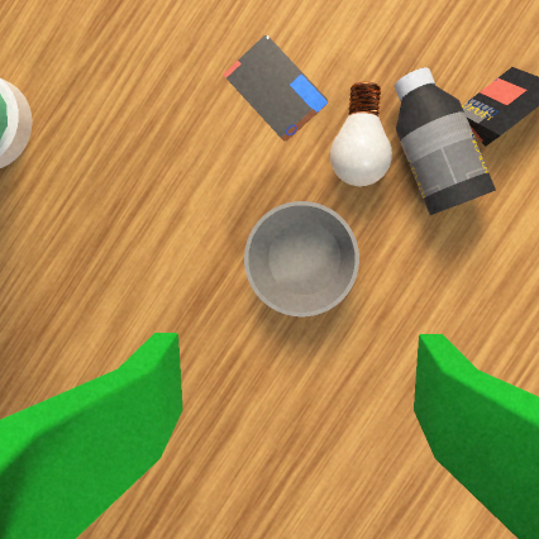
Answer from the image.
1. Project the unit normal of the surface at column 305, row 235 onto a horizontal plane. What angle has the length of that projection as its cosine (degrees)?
90
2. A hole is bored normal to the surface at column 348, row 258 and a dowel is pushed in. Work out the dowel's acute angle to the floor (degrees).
19
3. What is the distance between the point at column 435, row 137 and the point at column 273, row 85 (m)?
0.155
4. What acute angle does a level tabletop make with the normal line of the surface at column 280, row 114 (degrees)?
90
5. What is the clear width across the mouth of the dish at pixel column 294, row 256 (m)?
0.085
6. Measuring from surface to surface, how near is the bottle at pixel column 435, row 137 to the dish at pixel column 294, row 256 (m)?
0.064
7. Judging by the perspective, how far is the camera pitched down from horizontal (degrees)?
80
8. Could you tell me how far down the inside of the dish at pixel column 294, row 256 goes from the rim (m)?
0.033
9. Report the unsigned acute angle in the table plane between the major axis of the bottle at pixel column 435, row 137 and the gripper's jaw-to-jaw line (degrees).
69
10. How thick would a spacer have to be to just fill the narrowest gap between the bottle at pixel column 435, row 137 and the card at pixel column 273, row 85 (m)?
0.060
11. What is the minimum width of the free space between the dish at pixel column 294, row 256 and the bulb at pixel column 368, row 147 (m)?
0.028
